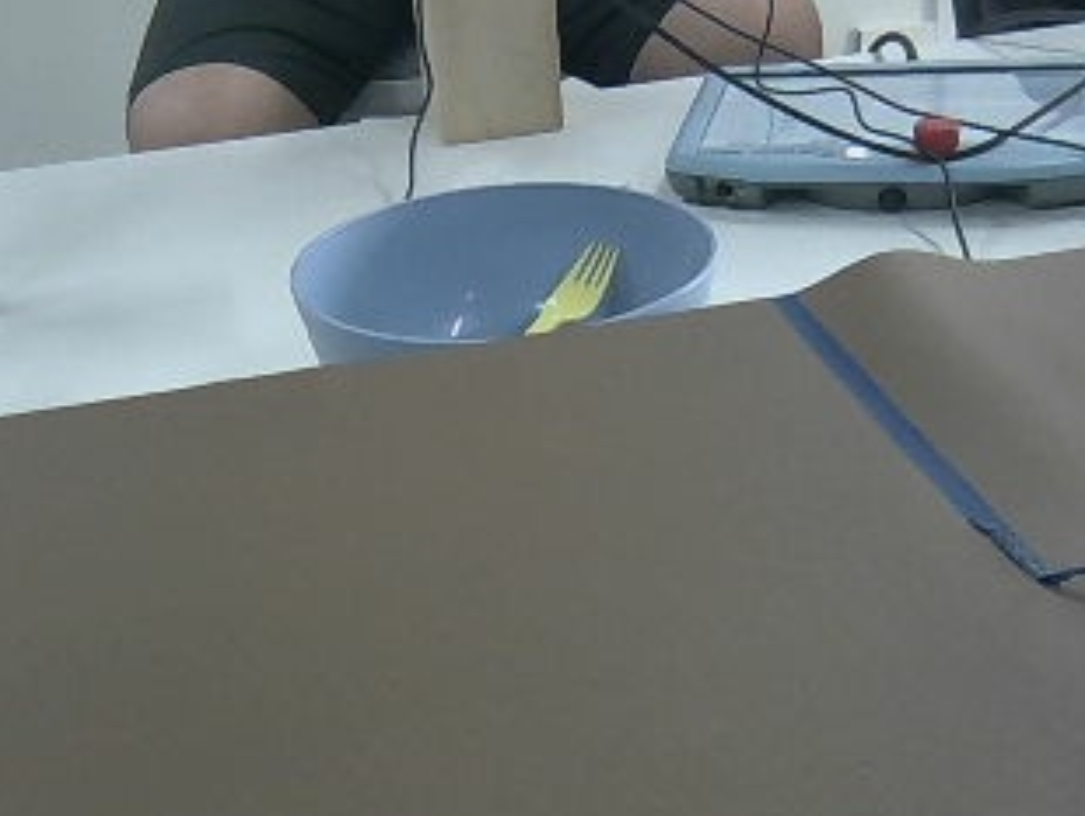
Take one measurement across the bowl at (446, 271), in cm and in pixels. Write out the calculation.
Actual size ≈ 19.4 cm
Edges: (296, 292), (712, 232)
Size in pixels = √((712 − 296)² + (292 − 232)²) = 420 px
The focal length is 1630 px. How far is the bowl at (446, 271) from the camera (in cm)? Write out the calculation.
Distance = focal length × actual size ÷ size in pixels = 1630 × 19.4 ÷ 420 = 75.3 cm
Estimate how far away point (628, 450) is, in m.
0.568
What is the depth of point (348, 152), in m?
1.184
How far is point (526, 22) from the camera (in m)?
1.162
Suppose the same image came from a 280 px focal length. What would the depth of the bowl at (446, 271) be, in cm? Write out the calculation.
Distance = focal length × actual size ÷ size in pixels = 280 × 19.4 ÷ 420 = 12.9 cm
